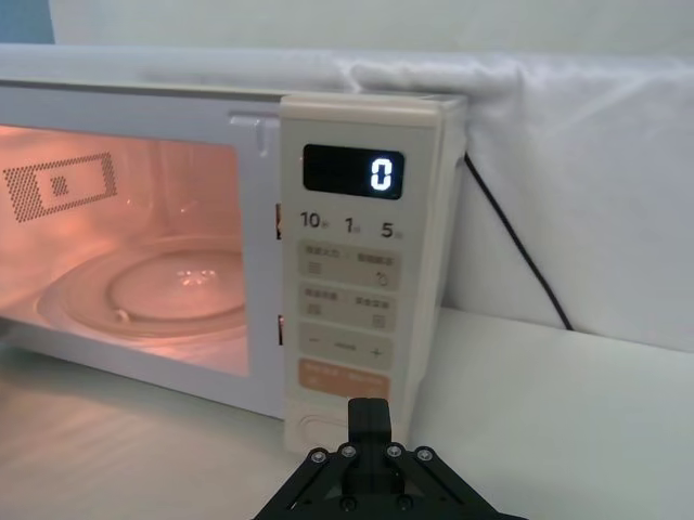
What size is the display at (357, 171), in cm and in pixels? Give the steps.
Real size: about 5.1 cm
Edge pixels: (304, 167), (402, 176)
Size in the image = sqrt((402 - 304)^2 + (176 - 167)^2) = 98 px
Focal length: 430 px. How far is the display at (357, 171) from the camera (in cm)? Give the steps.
Distance = focal length * real size / size in the image = 430 * 5.1 / 98 = 22.4 cm
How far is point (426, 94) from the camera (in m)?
0.457
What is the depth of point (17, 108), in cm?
26.2
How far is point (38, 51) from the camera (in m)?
0.646
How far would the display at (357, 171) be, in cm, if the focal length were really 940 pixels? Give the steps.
Distance = focal length * real size / size in the image = 940 * 5.1 / 98 = 48.9 cm
